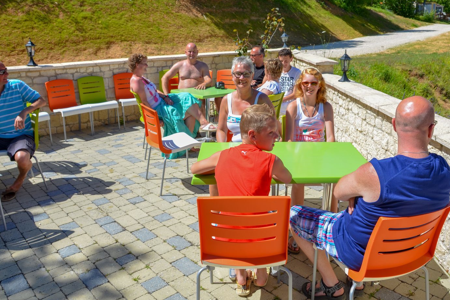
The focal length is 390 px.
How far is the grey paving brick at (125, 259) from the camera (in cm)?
332.6
